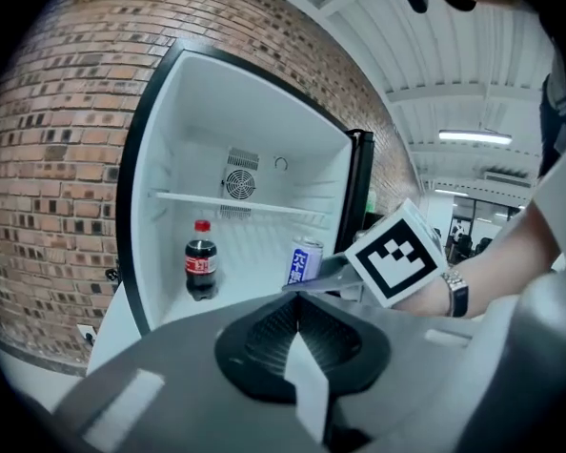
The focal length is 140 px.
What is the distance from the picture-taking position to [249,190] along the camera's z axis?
0.394 m

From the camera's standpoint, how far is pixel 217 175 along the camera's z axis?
0.349m

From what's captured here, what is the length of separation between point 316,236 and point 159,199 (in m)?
0.357

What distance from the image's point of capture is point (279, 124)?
0.275 metres

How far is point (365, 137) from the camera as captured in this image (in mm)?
278

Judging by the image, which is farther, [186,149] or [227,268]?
[227,268]

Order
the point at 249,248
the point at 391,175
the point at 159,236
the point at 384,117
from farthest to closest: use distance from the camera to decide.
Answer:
the point at 391,175 > the point at 384,117 > the point at 249,248 > the point at 159,236

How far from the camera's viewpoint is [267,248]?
47.9cm

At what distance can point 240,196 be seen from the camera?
385 mm

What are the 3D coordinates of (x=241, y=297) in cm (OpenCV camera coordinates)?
(-9.5, 15.9, 30.3)

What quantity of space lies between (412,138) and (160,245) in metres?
3.894

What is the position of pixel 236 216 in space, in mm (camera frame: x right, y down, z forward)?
(-134, -27, 406)

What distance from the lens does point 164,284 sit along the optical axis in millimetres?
228

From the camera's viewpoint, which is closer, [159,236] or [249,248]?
[159,236]

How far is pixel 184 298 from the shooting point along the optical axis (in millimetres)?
250

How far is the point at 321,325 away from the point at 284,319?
0.025 meters

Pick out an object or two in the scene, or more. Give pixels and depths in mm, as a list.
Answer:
- cola bottle [200,260]: 237 mm

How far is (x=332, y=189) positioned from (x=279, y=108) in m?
0.218
